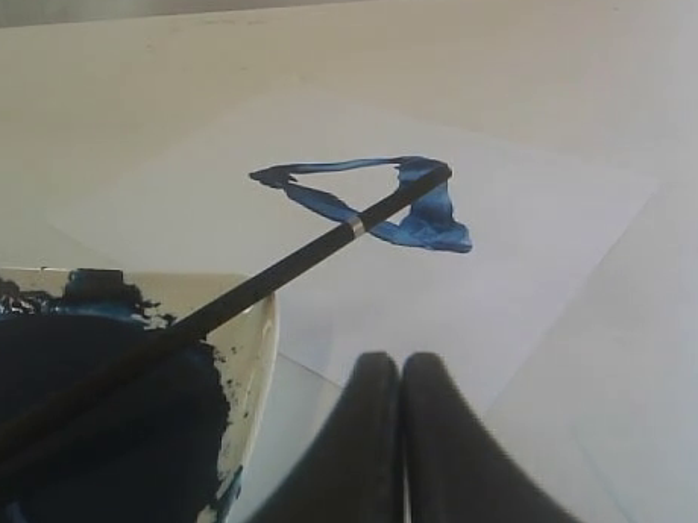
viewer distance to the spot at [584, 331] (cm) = 34.4
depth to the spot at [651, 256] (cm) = 37.6
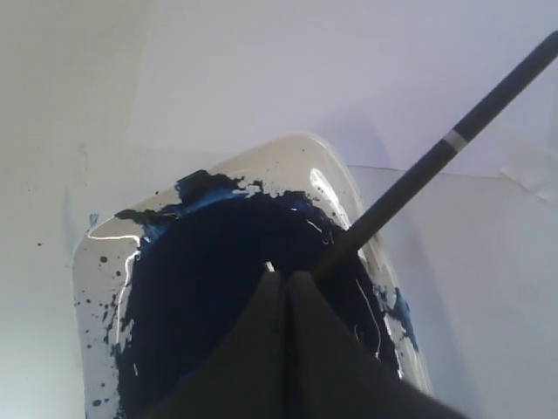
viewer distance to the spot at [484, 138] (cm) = 21.8
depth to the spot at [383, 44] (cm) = 25.7
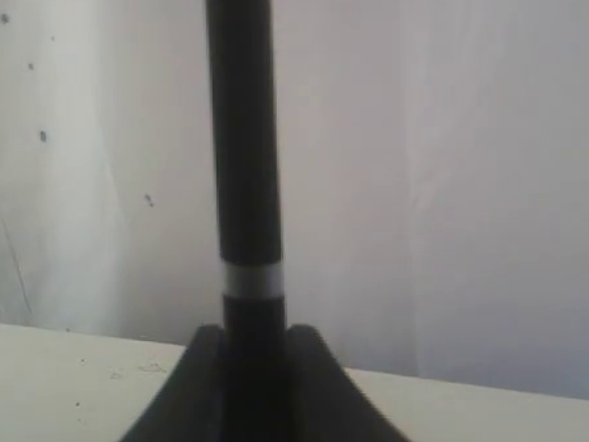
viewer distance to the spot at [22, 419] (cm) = 47.5
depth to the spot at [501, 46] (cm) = 42.9
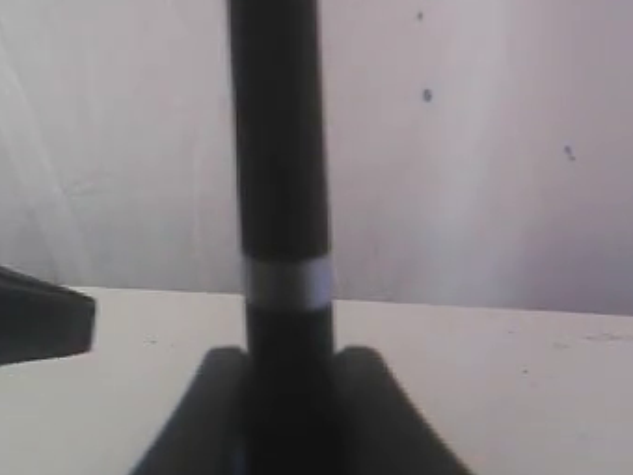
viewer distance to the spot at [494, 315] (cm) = 69.7
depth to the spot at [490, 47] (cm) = 69.6
